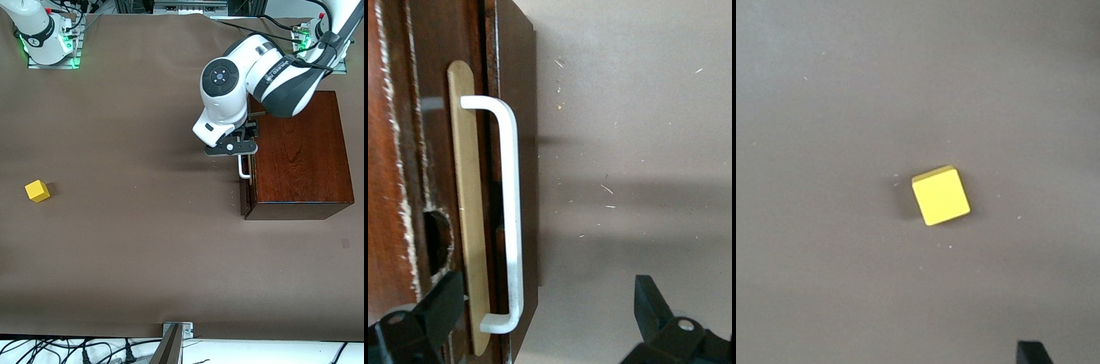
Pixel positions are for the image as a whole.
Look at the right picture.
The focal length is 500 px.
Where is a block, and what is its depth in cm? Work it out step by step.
Position in the image: (942, 196)
Edge pixels: (932, 170), (949, 222)
Span in pixels = √((949 - 932)² + (222 - 170)²) = 55 px
True span ≈ 5.7 cm
Depth = focal length × true span / span in pixels = 500 × 5.7 / 55 = 51.8 cm
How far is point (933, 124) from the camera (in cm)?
56.8
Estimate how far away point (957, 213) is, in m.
0.53
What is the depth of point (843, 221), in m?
0.58
